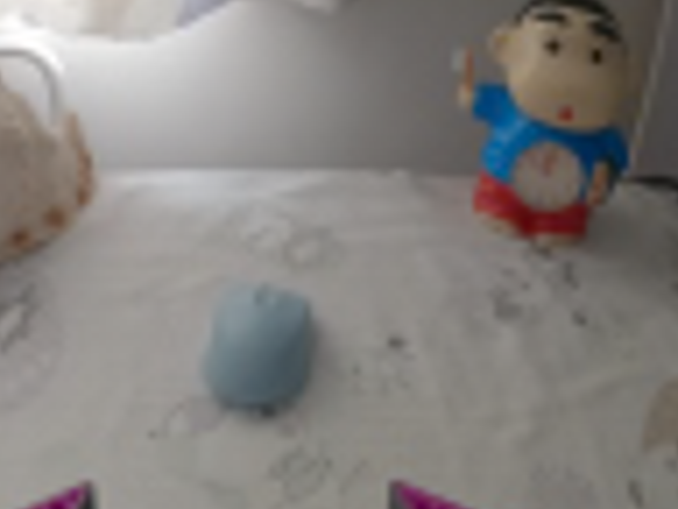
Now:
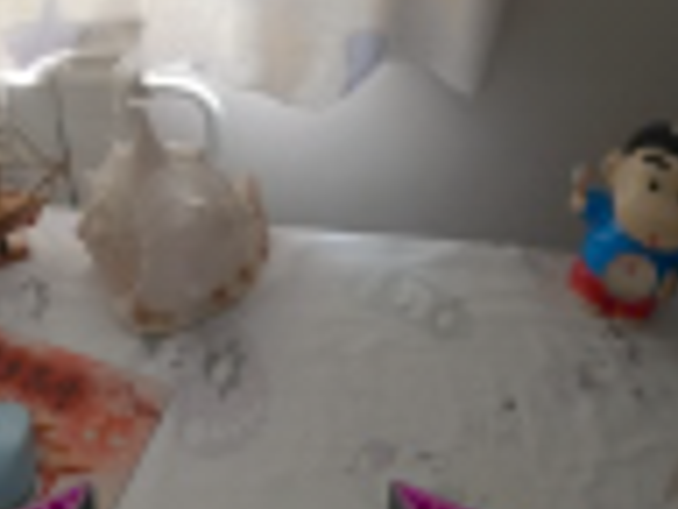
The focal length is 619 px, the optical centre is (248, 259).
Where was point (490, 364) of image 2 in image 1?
[368, 295]
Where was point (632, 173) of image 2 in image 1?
[525, 40]
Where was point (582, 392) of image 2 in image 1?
[501, 322]
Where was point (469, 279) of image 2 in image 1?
[342, 207]
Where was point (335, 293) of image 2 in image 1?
[165, 231]
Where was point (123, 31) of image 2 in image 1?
out of view
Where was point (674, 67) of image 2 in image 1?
out of view
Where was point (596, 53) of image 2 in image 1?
out of view
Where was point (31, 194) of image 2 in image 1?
out of view
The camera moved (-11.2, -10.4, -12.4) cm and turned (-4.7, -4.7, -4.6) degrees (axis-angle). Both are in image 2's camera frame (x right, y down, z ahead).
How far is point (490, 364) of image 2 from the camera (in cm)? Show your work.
Match in image 1: (368, 295)
Lens distortion: too large to triangulate
Depth ≈ 56.5 cm
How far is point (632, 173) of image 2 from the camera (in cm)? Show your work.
Match in image 1: (525, 40)
Lens distortion: too large to triangulate
Depth ≈ 52.5 cm
